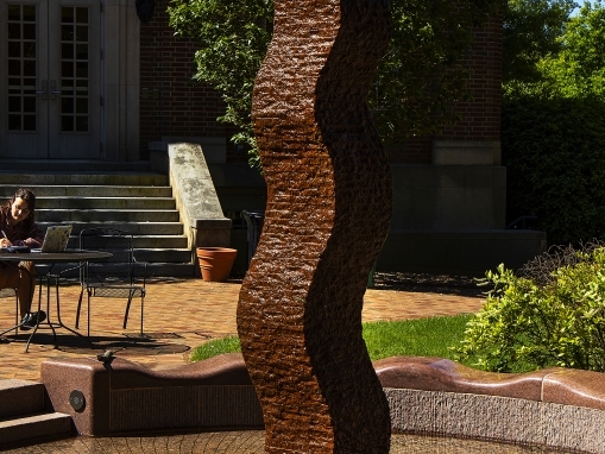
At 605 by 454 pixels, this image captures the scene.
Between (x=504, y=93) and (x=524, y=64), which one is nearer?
(x=504, y=93)

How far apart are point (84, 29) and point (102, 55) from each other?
1.64 feet

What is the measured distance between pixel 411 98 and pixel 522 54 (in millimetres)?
19146

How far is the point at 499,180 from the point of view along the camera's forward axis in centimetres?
1975

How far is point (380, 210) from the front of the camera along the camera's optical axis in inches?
211

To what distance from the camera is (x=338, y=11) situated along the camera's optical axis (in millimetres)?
5153

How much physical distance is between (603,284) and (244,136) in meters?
9.36

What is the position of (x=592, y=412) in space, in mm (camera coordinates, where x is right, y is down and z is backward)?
(1416, 908, -6631)

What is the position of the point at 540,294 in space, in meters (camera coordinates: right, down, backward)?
(1.47, 0.41, -8.39)

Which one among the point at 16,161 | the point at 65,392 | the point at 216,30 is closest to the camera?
the point at 65,392

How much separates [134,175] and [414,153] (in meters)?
4.15

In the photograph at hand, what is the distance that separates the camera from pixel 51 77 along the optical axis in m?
19.4

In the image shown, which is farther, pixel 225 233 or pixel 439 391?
pixel 225 233

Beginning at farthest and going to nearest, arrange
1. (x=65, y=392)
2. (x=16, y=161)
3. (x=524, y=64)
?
(x=524, y=64)
(x=16, y=161)
(x=65, y=392)

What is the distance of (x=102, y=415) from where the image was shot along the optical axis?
22.6ft

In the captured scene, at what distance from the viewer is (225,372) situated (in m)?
7.08

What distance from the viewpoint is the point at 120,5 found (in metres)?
19.1

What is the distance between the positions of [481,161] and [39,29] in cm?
660

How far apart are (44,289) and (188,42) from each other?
581cm

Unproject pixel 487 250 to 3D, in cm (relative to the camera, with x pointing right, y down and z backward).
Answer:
(257, 32, -1888)

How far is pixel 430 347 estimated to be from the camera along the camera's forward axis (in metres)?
10.1

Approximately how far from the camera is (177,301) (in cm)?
1400

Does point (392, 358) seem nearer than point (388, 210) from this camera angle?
No
